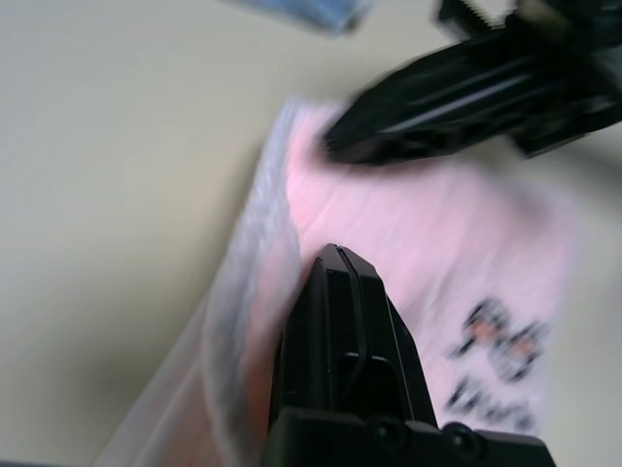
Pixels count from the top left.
### Find the distance between the spot at pixel 557,290 and the camera. Answer in cm. A rough figure will do.
16 centimetres.

### need distance the spot at pixel 228,280 to the spot at pixel 503,285
Answer in cm. A rough figure will do.
Just about 10 centimetres.

### How far from the camera would you say the spot at pixel 324,151 is? Answer in cm. A rough figure will do.
I'd estimate 15 centimetres.

### The spot at pixel 228,280 — depth? Answer in cm. A rough figure will do.
12 centimetres, roughly.

### Length of the straight line joining the spot at pixel 589,250 and the spot at pixel 271,274? Answer in cm. A rough figure will do.
That's roughly 17 centimetres.

### Need the closer of the spot at pixel 271,274 and the spot at pixel 572,251 to the camera.
The spot at pixel 271,274 is closest.

### quick check: the spot at pixel 503,285 or the spot at pixel 589,250 closer to cam?
The closer one is the spot at pixel 503,285.

### how far is it the spot at pixel 557,290 to the spot at pixel 324,151
Answer in cm. A rough figure will do.
Just about 11 centimetres.

